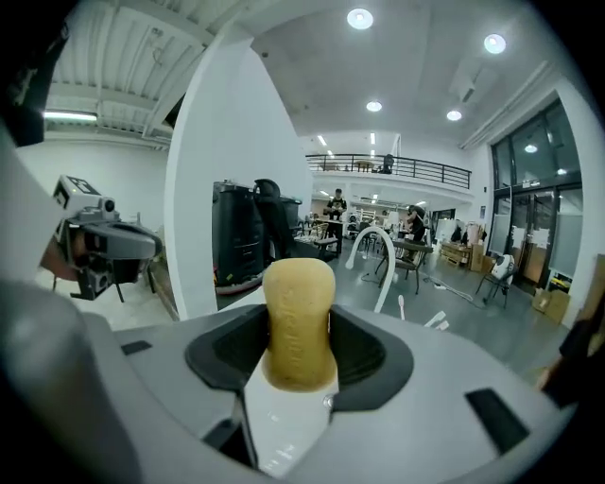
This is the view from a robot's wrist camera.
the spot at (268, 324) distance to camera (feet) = 0.3
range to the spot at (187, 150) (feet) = 1.8
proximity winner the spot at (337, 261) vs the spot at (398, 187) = spot at (337, 261)
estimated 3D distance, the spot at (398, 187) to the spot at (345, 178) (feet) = 7.1
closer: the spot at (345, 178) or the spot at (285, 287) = spot at (285, 287)
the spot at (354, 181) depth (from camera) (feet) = 17.9
